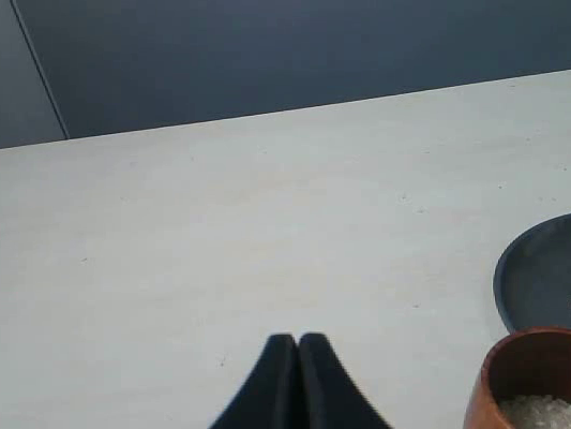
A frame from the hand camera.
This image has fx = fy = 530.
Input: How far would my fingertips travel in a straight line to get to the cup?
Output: 18.1 cm.
